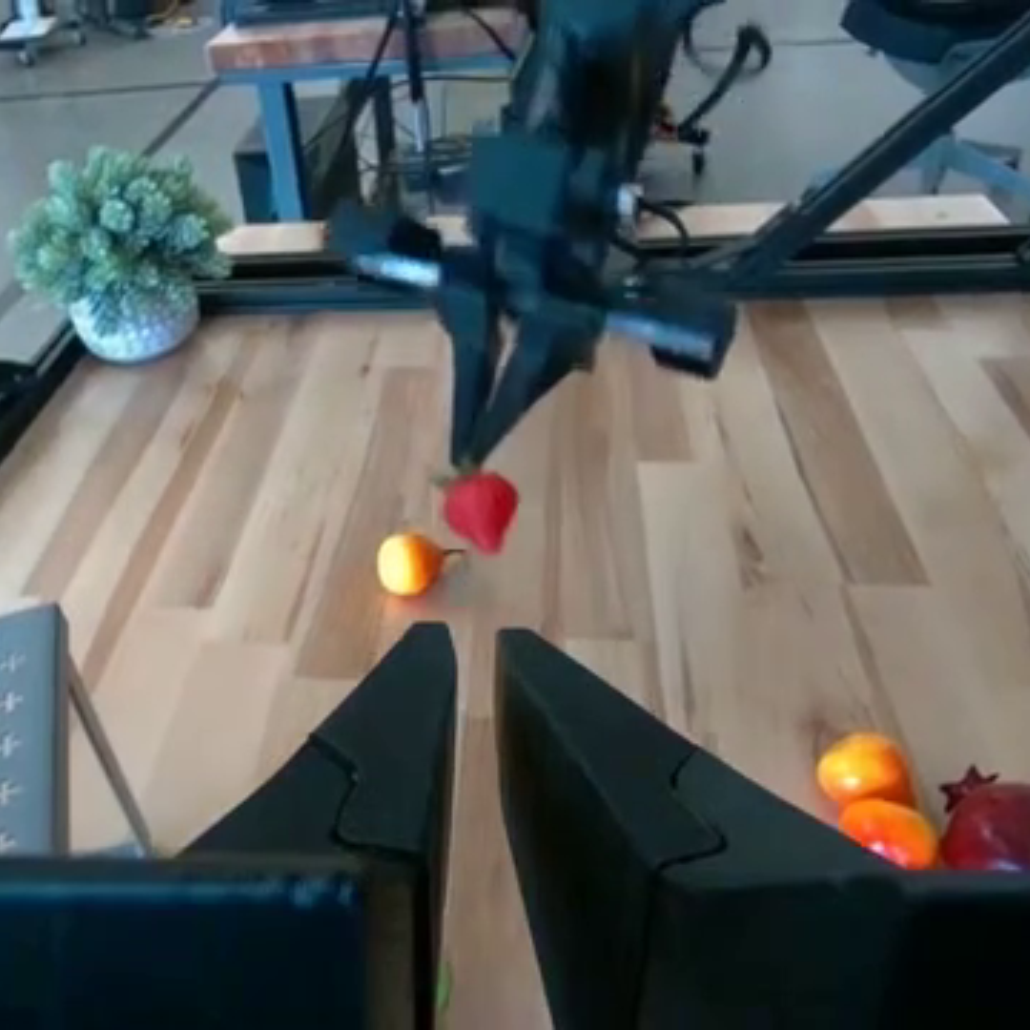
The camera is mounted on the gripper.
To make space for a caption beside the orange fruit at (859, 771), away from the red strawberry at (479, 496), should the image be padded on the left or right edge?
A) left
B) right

B)

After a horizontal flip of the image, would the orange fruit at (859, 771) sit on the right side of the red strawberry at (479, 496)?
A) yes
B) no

B)

